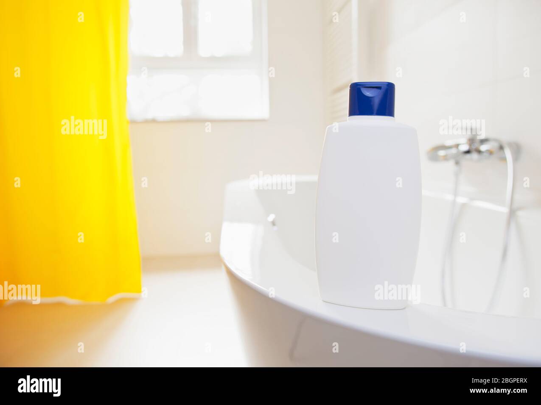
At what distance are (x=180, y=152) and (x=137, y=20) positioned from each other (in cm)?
92

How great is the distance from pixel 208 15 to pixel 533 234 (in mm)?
2556

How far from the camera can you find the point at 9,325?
5.94ft

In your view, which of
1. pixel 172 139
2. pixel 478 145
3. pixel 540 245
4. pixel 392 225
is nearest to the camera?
pixel 392 225

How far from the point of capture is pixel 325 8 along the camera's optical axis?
286 cm

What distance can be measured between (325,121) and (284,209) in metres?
1.43

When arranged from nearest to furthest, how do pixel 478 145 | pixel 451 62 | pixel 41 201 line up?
pixel 478 145
pixel 451 62
pixel 41 201

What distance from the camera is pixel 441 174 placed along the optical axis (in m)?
1.56

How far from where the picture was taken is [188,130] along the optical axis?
2879 mm

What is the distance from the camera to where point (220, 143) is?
115 inches

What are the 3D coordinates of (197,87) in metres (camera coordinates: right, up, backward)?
(-0.49, 0.77, -2.94)

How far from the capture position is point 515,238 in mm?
1019

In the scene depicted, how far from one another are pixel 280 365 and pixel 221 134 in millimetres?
2482

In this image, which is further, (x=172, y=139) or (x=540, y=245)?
(x=172, y=139)

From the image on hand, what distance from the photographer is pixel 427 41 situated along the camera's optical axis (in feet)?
5.36

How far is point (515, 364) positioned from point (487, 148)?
95cm

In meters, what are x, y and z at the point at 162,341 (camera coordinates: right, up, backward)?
(-0.40, -0.52, -1.63)

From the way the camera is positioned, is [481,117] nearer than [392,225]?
No

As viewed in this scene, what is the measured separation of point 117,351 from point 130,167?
846mm

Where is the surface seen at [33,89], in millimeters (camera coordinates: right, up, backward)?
(-1018, 485, -1879)

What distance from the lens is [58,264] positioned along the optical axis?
1940mm

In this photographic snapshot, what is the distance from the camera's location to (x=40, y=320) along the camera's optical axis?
1.84 meters

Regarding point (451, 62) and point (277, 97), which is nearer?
point (451, 62)
